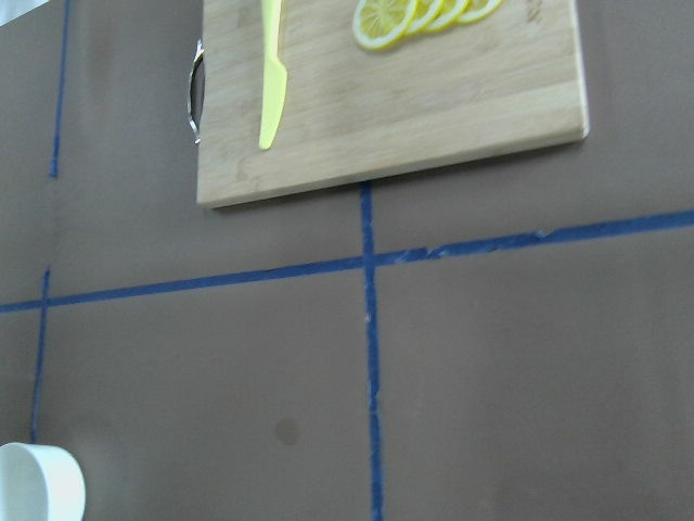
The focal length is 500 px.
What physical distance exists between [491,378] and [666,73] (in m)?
0.246

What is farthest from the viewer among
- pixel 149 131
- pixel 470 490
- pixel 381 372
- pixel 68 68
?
pixel 68 68

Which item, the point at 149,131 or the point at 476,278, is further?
the point at 149,131

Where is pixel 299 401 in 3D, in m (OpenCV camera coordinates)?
(-0.039, 0.115, 0.405)

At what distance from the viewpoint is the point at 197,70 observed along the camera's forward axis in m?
0.501

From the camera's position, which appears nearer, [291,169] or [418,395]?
[418,395]

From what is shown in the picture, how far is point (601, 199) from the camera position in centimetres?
34.9

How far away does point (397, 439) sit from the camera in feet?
1.218

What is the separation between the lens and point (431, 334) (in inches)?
14.79

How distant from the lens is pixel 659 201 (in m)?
0.335

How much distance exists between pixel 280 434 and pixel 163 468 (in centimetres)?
12.1

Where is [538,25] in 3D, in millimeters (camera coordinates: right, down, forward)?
(142, -174, 373)

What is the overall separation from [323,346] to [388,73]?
0.227 m

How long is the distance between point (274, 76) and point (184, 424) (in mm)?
319

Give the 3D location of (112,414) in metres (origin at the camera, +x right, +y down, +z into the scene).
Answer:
(-0.222, 0.146, 0.472)

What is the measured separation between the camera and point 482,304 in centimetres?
36.6

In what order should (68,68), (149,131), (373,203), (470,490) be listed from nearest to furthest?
(470,490) < (373,203) < (149,131) < (68,68)

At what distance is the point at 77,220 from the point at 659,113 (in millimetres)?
541

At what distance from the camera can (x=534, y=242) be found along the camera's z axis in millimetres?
360

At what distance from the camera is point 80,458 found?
1.563 ft

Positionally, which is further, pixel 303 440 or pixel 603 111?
pixel 303 440

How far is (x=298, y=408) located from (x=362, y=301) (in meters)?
0.101

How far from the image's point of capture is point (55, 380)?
50.6 centimetres
